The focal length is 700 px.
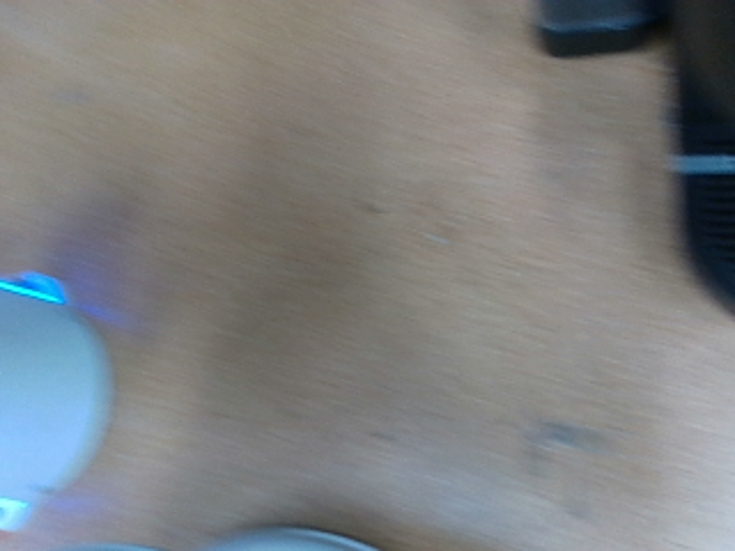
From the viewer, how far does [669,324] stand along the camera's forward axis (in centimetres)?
38.4

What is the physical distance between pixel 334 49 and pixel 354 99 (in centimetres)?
4.8

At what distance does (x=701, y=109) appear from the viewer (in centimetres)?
37.8

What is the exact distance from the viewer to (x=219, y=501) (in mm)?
452

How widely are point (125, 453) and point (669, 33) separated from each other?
445mm

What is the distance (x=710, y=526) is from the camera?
0.352 m

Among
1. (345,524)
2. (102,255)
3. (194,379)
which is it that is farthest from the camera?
(102,255)

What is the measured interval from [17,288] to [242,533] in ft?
0.793

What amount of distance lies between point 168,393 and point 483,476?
0.226 m

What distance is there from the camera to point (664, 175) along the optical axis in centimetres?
40.6

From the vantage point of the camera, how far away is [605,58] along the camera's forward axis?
438 mm

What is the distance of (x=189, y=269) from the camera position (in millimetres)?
509

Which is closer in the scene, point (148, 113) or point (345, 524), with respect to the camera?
point (345, 524)

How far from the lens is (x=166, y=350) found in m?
0.498

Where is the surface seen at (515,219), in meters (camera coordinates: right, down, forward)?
(0.084, -0.034, 0.431)

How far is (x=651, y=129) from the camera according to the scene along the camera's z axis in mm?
416

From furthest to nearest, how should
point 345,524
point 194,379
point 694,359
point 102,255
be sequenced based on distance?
point 102,255
point 194,379
point 345,524
point 694,359

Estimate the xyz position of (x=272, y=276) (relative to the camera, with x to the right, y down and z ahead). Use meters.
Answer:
(-0.074, 0.001, 0.483)

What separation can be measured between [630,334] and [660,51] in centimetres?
17.4

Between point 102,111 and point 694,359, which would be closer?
point 694,359

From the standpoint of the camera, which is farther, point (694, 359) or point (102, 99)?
point (102, 99)

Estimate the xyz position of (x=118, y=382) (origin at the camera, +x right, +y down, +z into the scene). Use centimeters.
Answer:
(-18.7, 7.7, 50.6)

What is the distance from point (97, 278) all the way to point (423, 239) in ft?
0.851
